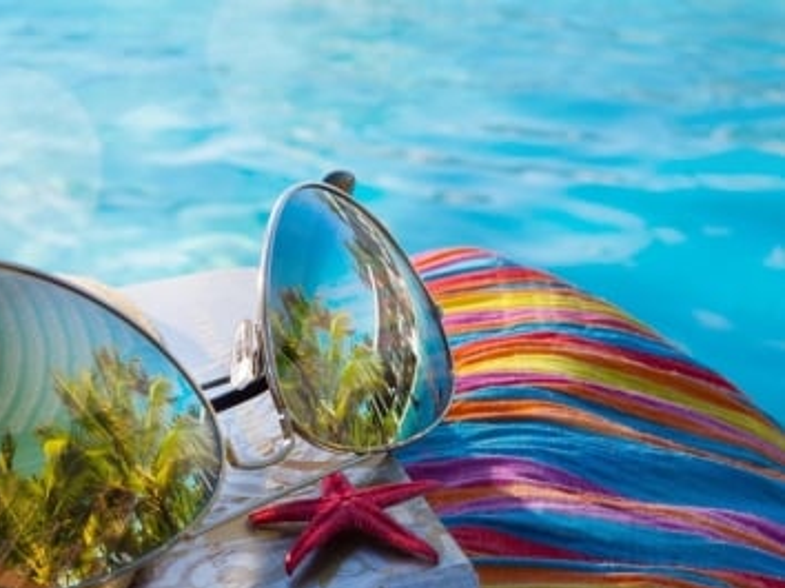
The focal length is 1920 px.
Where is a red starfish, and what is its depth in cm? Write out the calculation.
Location: (349, 518)
Endpoints: (249, 520), (437, 484)
Size in the image = sqrt((437 - 249)^2 + (520 - 484)^2) = 191 px
Real size: about 2.9 cm
Depth = focal length * real size / size in the image = 1920 * 2.9 / 191 = 29.2 cm
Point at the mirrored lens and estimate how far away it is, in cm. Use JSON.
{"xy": [3, 436], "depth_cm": 28.1}
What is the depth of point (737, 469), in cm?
40.8
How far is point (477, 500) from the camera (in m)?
0.356
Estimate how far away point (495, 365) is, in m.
0.427
